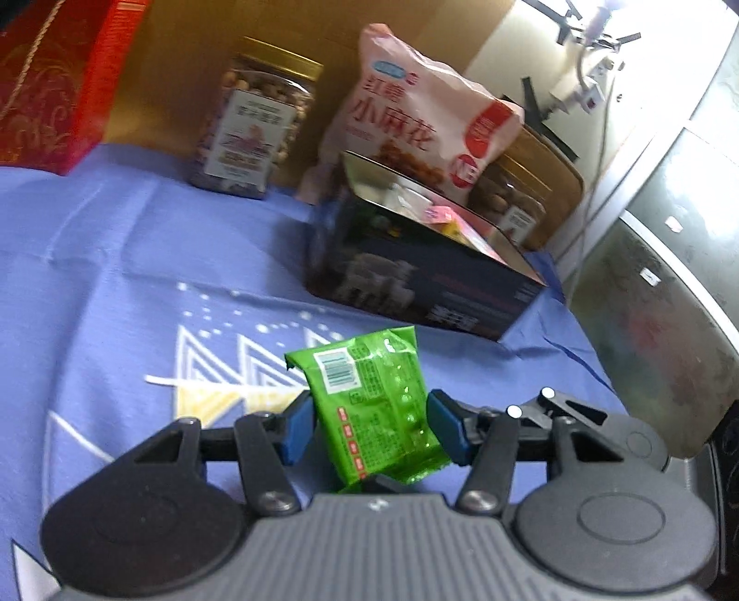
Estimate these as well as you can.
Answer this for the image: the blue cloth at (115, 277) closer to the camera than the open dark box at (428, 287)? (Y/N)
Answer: Y
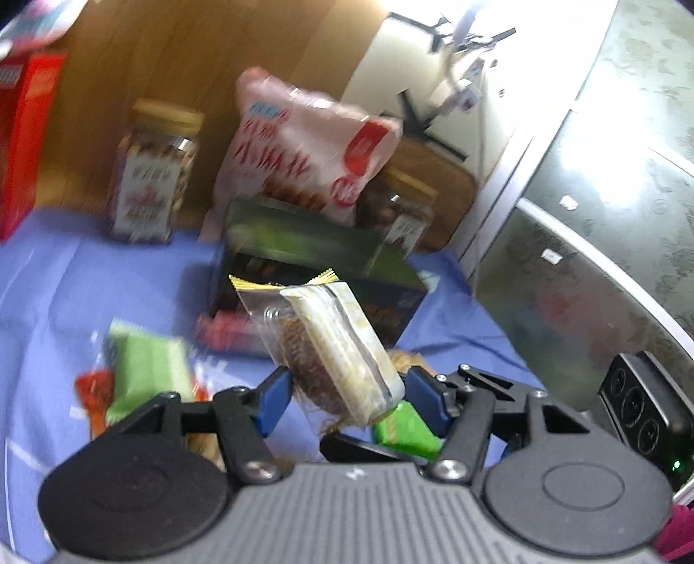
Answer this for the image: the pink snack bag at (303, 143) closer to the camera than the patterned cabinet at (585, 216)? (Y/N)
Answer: Y
